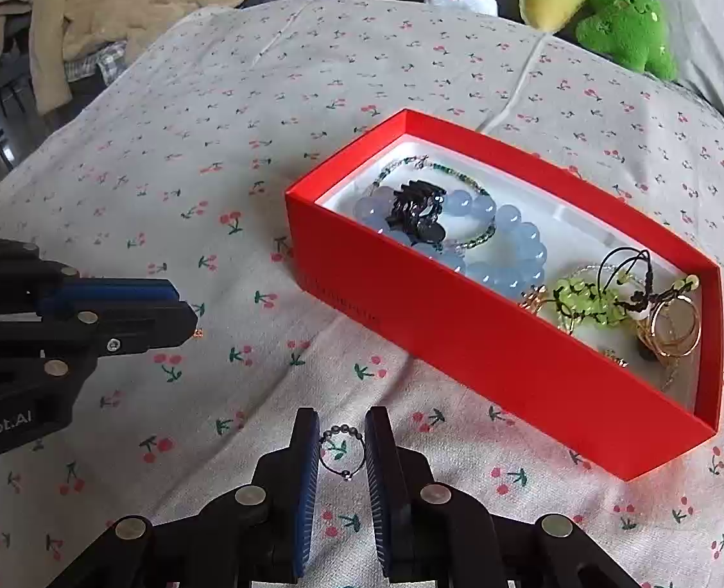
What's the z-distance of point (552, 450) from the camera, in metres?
0.134 m.
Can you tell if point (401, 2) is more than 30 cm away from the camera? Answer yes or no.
Yes.
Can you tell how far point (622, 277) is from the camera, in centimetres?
14.1 cm.
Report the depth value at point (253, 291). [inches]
7.1 in.
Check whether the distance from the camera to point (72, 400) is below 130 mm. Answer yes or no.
Yes.
